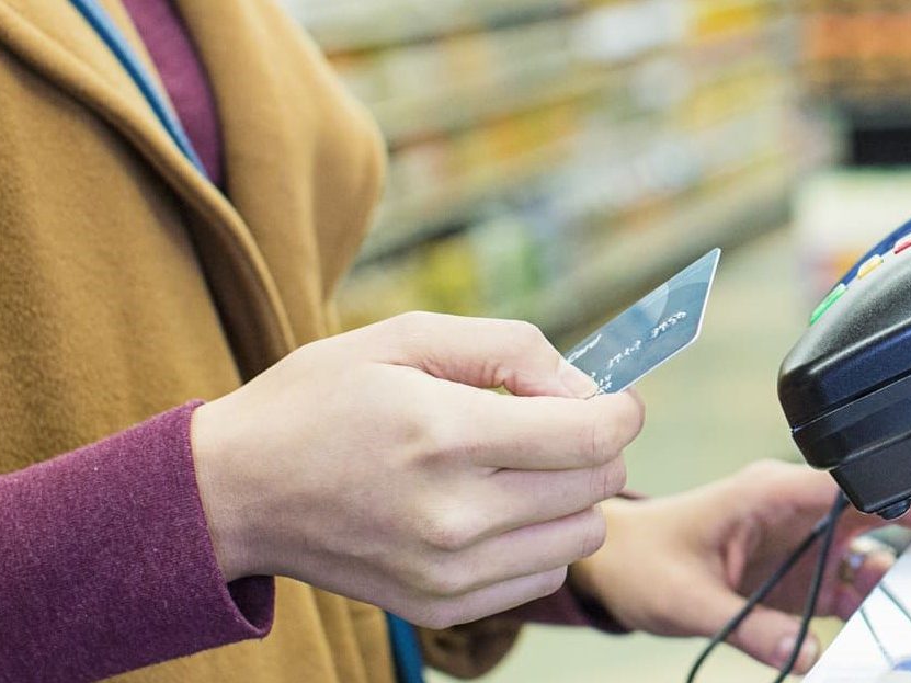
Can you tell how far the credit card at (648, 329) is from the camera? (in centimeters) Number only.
79.9
